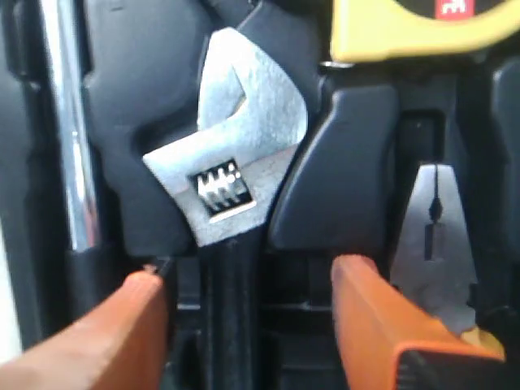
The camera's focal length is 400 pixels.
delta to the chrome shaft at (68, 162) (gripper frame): Left 2.2 inches / up 1.4 inches / forward 0.5 inches.
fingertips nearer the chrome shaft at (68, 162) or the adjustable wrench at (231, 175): The adjustable wrench.
